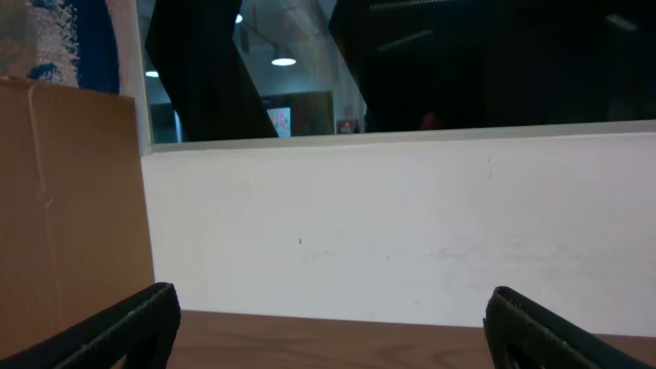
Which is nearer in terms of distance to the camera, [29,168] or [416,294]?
[29,168]

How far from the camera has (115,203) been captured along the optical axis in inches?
25.33

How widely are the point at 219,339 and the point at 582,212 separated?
698mm

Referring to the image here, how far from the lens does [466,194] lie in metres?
0.603

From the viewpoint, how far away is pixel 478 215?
60.5cm

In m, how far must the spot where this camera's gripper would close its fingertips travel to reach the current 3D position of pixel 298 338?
0.591

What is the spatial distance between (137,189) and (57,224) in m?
0.188

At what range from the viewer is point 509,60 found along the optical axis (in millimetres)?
598

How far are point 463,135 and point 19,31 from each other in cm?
72.9

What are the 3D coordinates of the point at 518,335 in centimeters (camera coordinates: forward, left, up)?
(7.9, -4.5, -3.6)

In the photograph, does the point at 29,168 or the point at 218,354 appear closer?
the point at 29,168

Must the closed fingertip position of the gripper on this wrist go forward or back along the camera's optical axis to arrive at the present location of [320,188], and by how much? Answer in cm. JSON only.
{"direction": "forward", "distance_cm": 55.9}

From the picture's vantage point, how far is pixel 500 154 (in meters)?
0.583

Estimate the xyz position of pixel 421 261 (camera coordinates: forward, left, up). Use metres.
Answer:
(0.639, -0.176, -0.148)

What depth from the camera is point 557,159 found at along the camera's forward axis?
0.567m

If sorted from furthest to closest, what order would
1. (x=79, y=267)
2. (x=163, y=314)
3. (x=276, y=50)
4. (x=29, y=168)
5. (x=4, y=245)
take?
1. (x=276, y=50)
2. (x=79, y=267)
3. (x=29, y=168)
4. (x=4, y=245)
5. (x=163, y=314)

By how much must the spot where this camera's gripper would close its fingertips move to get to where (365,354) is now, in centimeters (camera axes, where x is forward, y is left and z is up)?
(47.6, -6.2, -25.8)

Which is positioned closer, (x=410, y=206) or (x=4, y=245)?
(x=4, y=245)

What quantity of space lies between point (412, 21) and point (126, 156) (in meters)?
0.622

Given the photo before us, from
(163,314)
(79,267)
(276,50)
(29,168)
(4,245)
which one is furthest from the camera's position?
(276,50)

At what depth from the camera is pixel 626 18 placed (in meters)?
0.555

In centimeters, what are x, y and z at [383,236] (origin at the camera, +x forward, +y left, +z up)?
(64.5, -10.4, -9.9)

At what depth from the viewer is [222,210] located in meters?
0.703

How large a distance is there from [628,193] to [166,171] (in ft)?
2.859

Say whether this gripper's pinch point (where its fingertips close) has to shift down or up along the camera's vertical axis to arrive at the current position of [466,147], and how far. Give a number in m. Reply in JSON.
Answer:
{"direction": "up", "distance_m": 0.101}

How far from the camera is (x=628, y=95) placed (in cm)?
57.3

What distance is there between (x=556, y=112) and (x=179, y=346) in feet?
2.675
